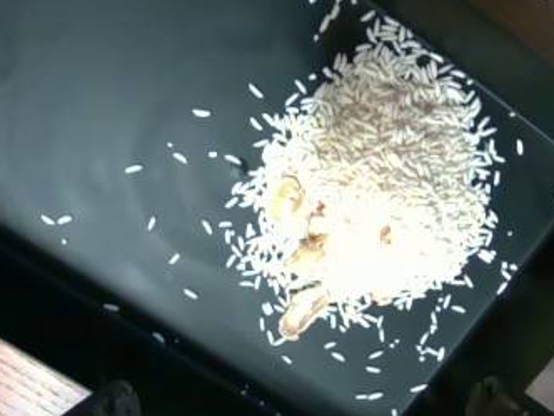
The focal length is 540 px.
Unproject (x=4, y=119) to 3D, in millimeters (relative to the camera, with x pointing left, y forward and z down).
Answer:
(108, 220, -35)

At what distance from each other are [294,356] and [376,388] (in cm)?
4.0

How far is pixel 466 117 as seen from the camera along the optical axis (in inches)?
8.41

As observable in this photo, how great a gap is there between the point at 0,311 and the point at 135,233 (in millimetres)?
58

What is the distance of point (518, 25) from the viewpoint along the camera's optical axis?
21.0 cm

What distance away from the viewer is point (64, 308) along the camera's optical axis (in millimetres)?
228

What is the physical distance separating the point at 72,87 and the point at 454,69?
0.493 ft

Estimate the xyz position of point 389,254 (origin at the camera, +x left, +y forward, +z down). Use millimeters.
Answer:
(-46, 219, 19)

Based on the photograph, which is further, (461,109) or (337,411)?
(337,411)

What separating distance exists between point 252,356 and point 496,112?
14.5cm

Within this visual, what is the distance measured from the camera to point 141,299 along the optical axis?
0.233 meters

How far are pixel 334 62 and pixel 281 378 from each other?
5.38 inches

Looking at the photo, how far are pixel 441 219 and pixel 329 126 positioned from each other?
0.059 m

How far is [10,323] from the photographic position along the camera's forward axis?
0.678 ft

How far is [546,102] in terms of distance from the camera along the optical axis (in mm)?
198

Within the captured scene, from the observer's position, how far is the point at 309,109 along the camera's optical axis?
213mm

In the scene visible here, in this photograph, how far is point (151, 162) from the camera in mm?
221

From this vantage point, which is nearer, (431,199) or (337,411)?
(431,199)

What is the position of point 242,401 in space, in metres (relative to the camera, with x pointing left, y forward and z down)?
(0.015, 0.239, 0.086)

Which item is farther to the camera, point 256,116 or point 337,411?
point 337,411

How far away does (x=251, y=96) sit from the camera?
21.5cm
